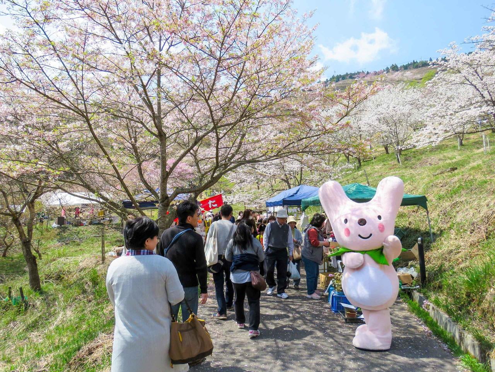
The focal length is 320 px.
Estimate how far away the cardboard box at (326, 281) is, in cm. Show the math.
Opposite edges: (325, 272), (325, 289)
Real span: about 37.3 cm
Span in the image = 289 - 272 = 17 px
Distance from the camera = focal length * real span / span in the image = 320 * 37.3 / 17 = 702.1 cm
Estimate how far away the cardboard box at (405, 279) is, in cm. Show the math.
Opposite edges: (398, 278), (412, 278)
Real span: about 28.1 cm
Span in the image = 412 - 398 = 14 px
Distance from the camera = focal length * real span / span in the image = 320 * 28.1 / 14 = 642.3 cm
